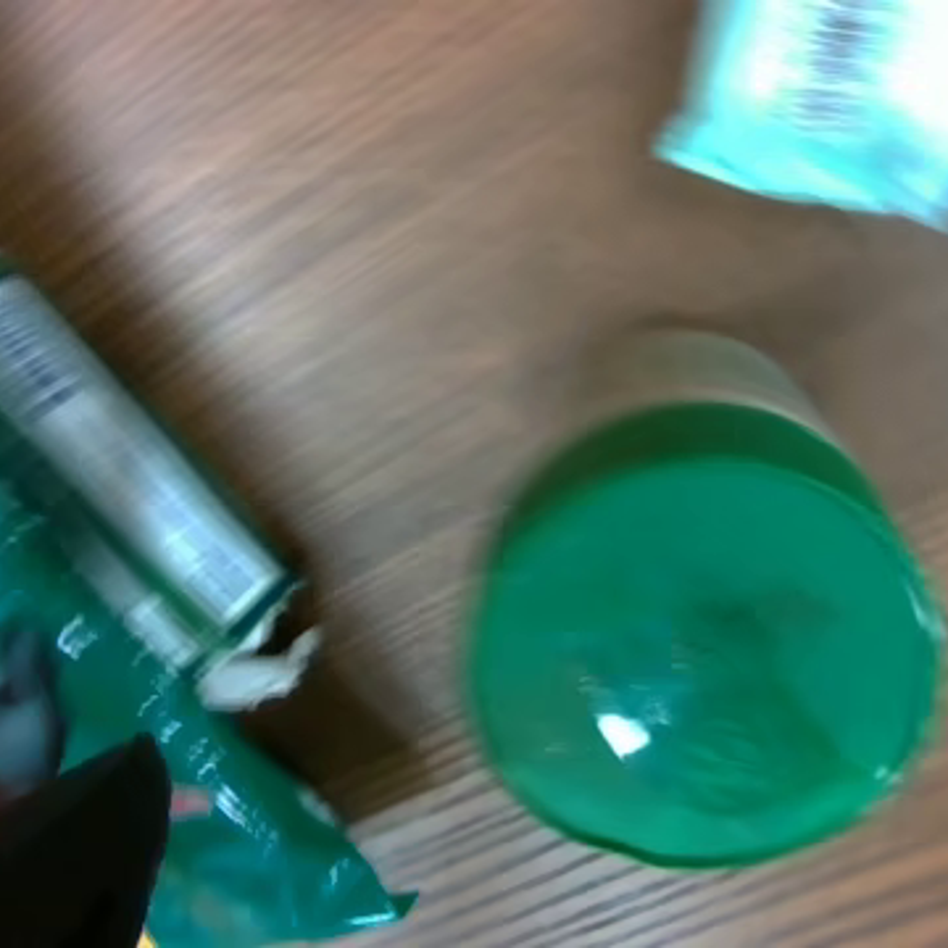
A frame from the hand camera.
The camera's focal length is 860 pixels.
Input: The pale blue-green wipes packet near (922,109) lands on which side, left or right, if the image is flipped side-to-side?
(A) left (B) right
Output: (A) left
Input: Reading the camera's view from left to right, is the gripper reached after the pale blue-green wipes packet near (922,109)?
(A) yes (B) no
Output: (B) no
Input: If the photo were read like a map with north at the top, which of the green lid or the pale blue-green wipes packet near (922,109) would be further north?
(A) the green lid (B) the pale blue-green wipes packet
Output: (B) the pale blue-green wipes packet
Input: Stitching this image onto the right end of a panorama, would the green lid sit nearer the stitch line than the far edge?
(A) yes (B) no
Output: (B) no
